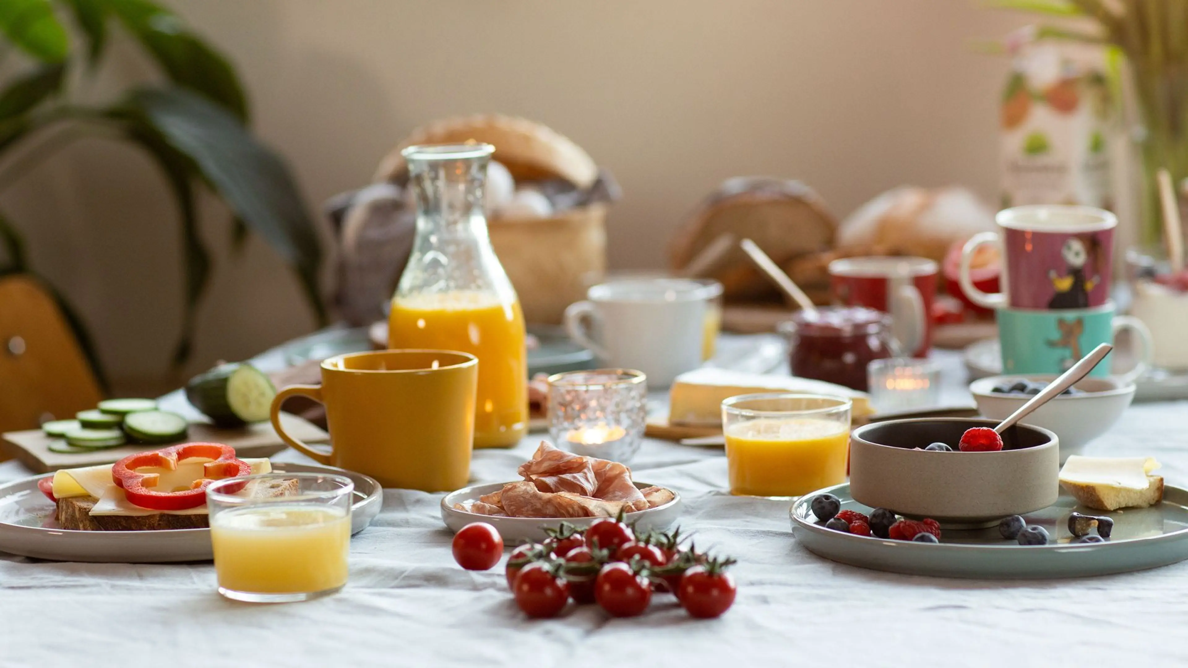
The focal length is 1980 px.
What distance is there between the glass carafe @ 463,287 and the white ceramic plate @ 540,524, in cm? Format: JSON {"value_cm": 34.3}
Give me the depth of the slice of bread @ 157,521. Use cm. Format: JSON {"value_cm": 115.2}
What's the grasp width for the glass carafe @ 463,287, in cm? Format: JSON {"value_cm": 8.5}
How long is the glass carafe @ 463,287, in cm? Format: JSON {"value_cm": 22.3}
longest dimension the open-faced sandwich @ 152,489
Use cm. Format: JSON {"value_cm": 14.3}
